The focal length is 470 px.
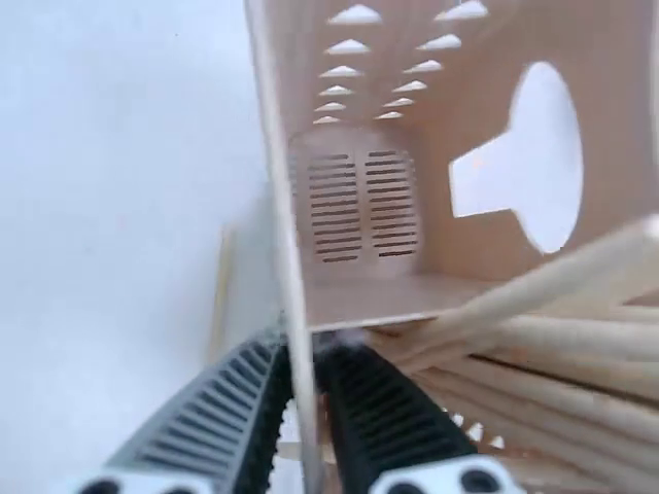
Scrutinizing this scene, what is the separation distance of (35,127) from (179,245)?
0.098m

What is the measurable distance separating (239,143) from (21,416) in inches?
7.28

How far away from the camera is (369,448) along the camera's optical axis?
88mm

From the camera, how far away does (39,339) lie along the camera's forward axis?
24.7 cm

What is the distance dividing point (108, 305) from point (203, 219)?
0.067 m

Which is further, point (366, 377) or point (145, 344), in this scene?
point (145, 344)

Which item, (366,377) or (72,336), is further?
(72,336)

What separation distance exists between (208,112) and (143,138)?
37 millimetres

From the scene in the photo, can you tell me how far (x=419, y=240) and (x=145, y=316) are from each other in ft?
0.489

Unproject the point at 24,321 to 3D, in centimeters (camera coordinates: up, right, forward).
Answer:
(-4.2, -15.4, 24.6)

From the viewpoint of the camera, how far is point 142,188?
25.0cm

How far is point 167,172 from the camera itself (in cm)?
25.0

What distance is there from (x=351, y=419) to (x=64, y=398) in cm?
21.1

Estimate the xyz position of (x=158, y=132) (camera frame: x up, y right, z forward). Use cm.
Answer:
(5.8, -8.6, 25.0)

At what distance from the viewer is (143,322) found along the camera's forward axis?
0.246m

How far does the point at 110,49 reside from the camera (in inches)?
9.73

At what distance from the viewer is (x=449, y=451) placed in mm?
86

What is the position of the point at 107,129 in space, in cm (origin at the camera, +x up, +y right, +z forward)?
(6.0, -11.3, 25.0)

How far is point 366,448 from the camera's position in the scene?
0.289 feet

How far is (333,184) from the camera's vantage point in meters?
0.243
